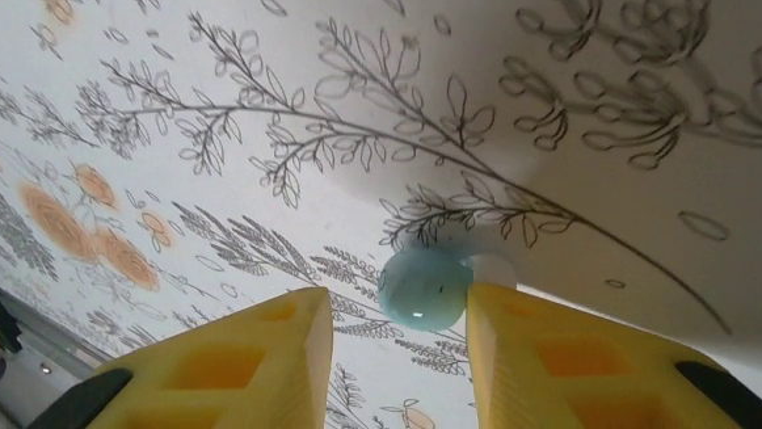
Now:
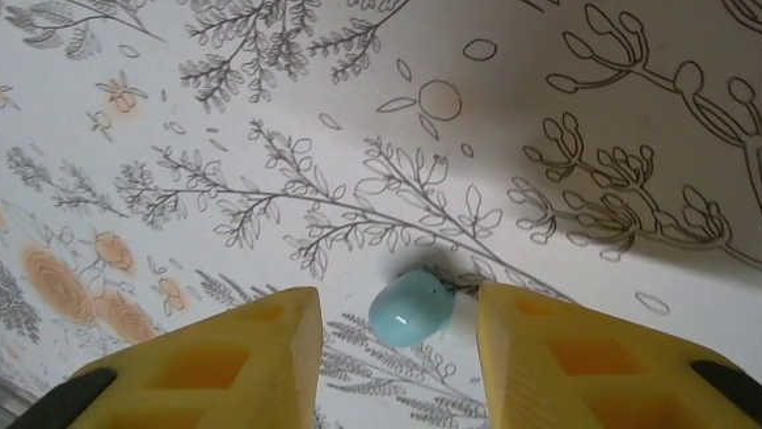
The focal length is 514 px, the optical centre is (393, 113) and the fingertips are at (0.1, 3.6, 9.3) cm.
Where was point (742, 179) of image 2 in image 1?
out of view
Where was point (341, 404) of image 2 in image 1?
[339, 347]
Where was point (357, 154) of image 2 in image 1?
[310, 45]
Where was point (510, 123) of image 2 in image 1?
out of view
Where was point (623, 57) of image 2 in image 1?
out of view
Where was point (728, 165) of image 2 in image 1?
out of view
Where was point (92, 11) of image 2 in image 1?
out of view
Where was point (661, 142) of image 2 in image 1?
out of view
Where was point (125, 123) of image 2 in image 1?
[68, 36]
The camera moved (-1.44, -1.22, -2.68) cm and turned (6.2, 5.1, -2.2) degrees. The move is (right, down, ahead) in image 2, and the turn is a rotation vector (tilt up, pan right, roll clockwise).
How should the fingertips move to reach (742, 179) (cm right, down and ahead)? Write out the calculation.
Match in image 1: out of view, so can't triangulate
Depth: about 8.5 cm
Right of the camera = (x - centre x) * depth / focal length = (742 - 393) * 8.5 / 514 = 5.8 cm
Down from the camera = (y - centre y) * depth / focal length = (179 - 113) * 8.5 / 514 = 1.1 cm
Offset = (right, down, depth) - fingertips = (5.8, 1.1, 8.5) - (0.1, 3.6, 9.3) = (5.7, -2.5, -0.8) cm
Is that point where the fingertips would close? no
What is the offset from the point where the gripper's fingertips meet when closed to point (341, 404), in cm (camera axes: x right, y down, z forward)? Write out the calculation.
Match in image 1: (339, 347)
Lens distortion: small
With the camera's turn undone = (339, 347) rotated by (-6.2, -5.1, 2.2) degrees = (277, 419)
Parallax in x = 277 - 341 = -64 px
Pixels from centre = 277 - 393 = -116 px
Depth = (focal length * move right - pixels from centre * move ahead) / parallax = (514 * (-1.44) - (-116) * (-2.68)) / (-64) = (-740.16 - 310.88) / (-64) = -1051.04 / (-64) = 16.4 cm
Right of the camera = (x - centre x) * depth / focal length = (341 - 393) * 16.4 / 514 = -1.7 cm
Down from the camera = (y - centre y) * depth / focal length = (404 - 113) * 16.4 / 514 = 9.3 cm
Offset = (right, down, depth) - fingertips = (-1.7, 9.3, 16.4) - (0.1, 3.6, 9.3) = (-1.8, 5.7, 7.1) cm
Is that point where the fingertips would close? no
